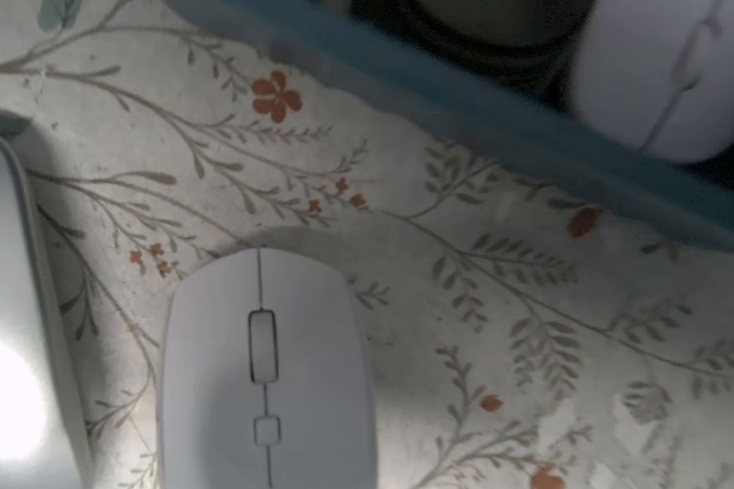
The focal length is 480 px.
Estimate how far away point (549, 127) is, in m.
0.079
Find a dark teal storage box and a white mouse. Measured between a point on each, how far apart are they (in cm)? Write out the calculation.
Dark teal storage box: at (709, 210), depth ≈ 8.2 cm
White mouse: at (266, 378), depth ≈ 12.1 cm
Gap in the image plane ≈ 8.8 cm
Depth gap = 12.1 − 8.2 = 3.9 cm
Distance = √(gap in the image plane² + depth gap²) = √(8.8² + 3.9²) = 9.6 cm
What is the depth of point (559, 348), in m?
0.152
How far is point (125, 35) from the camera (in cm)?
13.7
